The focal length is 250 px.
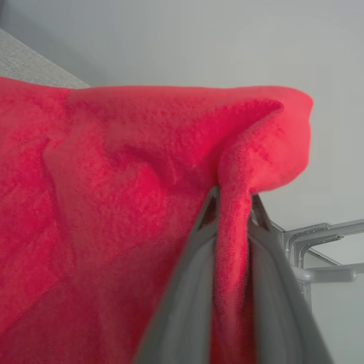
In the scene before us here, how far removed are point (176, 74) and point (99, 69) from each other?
0.149m

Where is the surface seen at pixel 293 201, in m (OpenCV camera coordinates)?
(0.355, 0.062, 0.742)

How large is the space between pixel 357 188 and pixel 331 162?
0.118 meters

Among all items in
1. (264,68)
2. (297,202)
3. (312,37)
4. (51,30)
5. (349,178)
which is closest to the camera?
(312,37)

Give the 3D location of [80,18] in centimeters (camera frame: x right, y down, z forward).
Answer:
(-16.1, -26.3, 42.6)

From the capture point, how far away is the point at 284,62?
390 millimetres

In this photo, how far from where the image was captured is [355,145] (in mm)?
491

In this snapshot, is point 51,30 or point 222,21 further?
point 51,30

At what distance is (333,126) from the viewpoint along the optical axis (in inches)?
18.38

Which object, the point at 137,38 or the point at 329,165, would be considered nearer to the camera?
the point at 137,38

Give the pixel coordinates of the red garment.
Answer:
(89, 202)

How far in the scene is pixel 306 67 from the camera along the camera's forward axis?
38.5 cm

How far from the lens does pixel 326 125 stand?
0.471m

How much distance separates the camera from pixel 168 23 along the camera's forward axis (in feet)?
1.292

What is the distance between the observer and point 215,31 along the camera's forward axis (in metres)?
0.382

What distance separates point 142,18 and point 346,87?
364 mm

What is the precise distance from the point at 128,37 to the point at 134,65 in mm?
52
